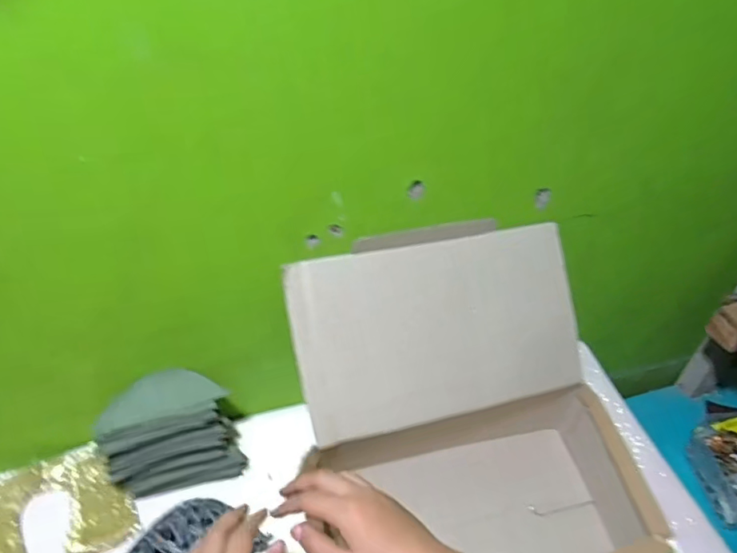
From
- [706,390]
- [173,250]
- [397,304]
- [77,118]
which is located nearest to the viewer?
[77,118]

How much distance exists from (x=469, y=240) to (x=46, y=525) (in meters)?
0.56

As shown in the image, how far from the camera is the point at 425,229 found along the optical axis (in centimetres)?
58.0

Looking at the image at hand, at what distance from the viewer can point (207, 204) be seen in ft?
1.65

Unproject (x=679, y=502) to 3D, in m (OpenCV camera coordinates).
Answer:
(0.364, 0.265, 0.580)

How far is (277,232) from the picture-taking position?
0.54 m

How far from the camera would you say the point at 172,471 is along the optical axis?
24.27 inches

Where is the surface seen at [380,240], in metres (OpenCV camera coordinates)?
(0.015, -0.035, 0.574)

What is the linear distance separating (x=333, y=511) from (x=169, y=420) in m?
0.29

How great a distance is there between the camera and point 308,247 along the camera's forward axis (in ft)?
1.82

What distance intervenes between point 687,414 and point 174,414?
78.8cm

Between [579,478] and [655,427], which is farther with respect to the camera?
[655,427]

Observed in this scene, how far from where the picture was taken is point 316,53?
1.424ft

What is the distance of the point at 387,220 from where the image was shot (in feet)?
1.83

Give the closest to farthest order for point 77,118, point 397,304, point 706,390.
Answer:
point 77,118 → point 397,304 → point 706,390

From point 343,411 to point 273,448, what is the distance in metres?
0.16

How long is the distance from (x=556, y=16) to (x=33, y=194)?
0.46 metres

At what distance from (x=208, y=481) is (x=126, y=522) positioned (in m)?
0.09

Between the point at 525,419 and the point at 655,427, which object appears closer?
the point at 525,419

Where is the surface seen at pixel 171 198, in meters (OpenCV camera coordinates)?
(-0.168, -0.065, 0.492)

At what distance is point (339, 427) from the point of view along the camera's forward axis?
554 mm

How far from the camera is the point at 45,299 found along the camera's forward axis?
51.0 cm

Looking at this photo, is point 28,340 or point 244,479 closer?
point 28,340
